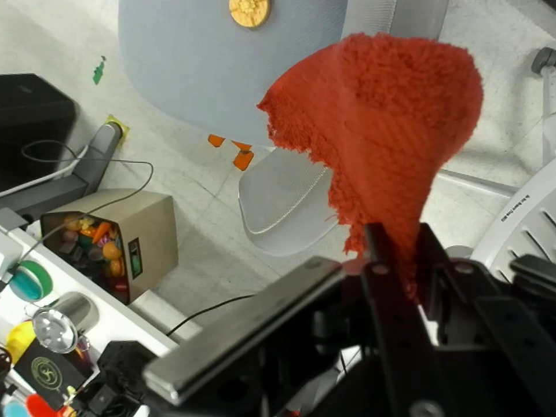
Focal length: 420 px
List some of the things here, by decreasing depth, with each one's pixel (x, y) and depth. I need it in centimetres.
- orange plastic piece: [243, 159], 137.9 cm
- cardboard box: [144, 222], 133.2 cm
- round yellow object: [110, 252], 131.7 cm
- black box: [54, 376], 85.7 cm
- green tape roll: [31, 282], 83.5 cm
- gray office chair: [189, 59], 82.7 cm
- metal cup: [58, 326], 78.5 cm
- white plastic chair: [285, 209], 44.3 cm

